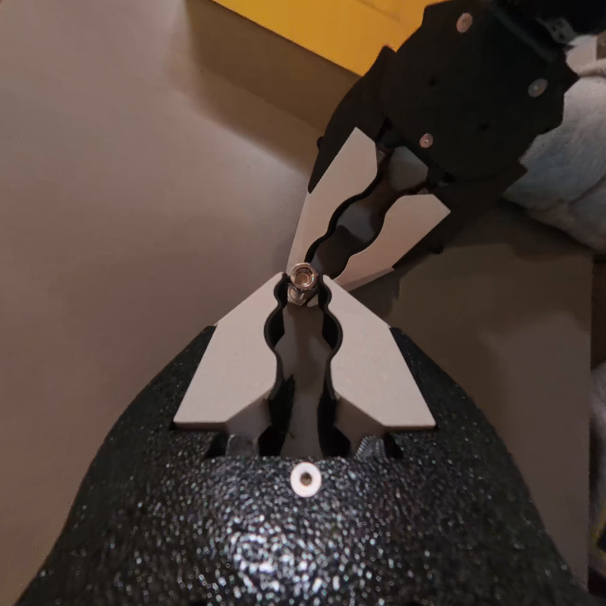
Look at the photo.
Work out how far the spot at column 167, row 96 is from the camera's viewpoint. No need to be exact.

23 cm

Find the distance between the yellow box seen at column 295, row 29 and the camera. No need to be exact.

24 cm

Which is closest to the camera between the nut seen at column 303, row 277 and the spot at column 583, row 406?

the nut seen at column 303, row 277

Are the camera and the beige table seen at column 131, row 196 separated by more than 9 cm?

yep

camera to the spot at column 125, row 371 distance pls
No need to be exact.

17 cm

